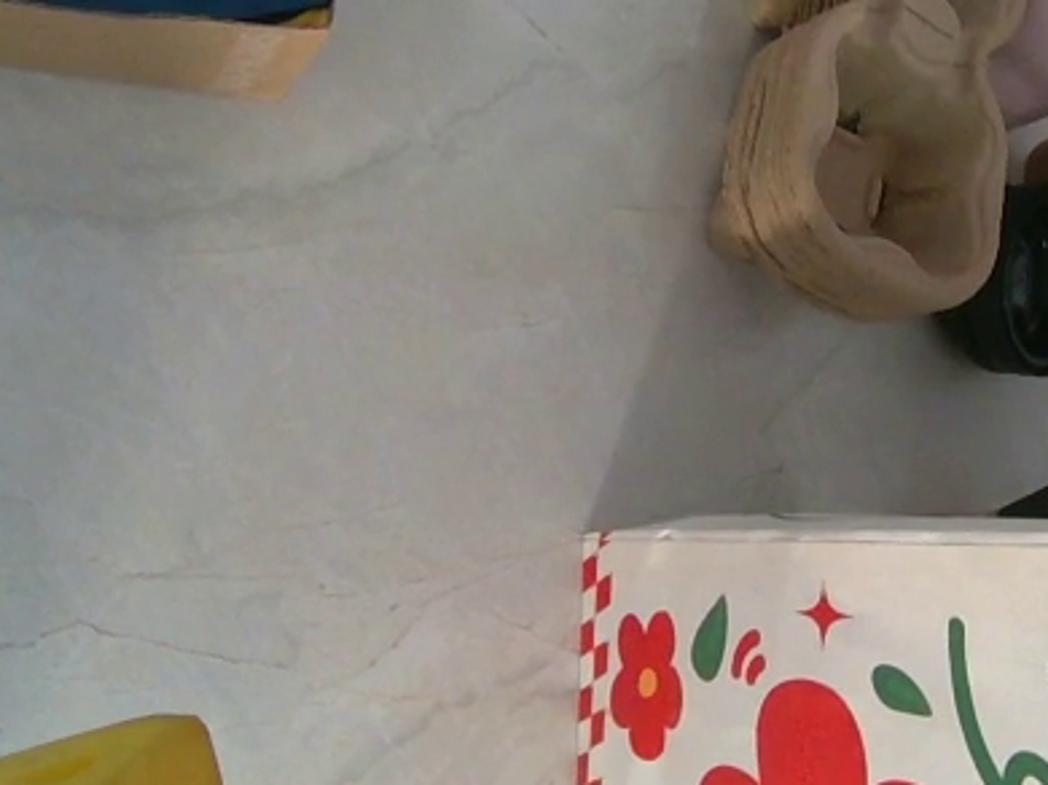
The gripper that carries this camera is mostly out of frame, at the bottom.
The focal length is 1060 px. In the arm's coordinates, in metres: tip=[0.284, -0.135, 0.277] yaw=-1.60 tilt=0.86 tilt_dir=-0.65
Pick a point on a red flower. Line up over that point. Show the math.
Red flower: at (643, 689)
Where the gripper would land: (134, 649)
Offset right in the picture ~ 0.146 m
Offset up in the picture ~ -0.016 m
Picture right, in the arm's axes = (cos(yaw), sin(yaw)) = (cos(-1.60), sin(-1.60)) = (-0.029, -1.000)
Picture up, in the arm's axes = (-sin(yaw), cos(yaw)) = (1.000, -0.029)
Move = offset right * picture right + offset up * picture up = 0.146 * (-0.029, -1.000) + (-0.016) * (1.000, -0.029) = (-0.020, -0.146) m
Goal = tip + move = (0.284, -0.135) + (-0.020, -0.146) = (0.264, -0.281) m
Distance to move = sqrt((-0.020)**2 + (-0.146)**2) = 0.147 m
Already lined up (within 0.02 m)? 0.147 >= 0.02, so no
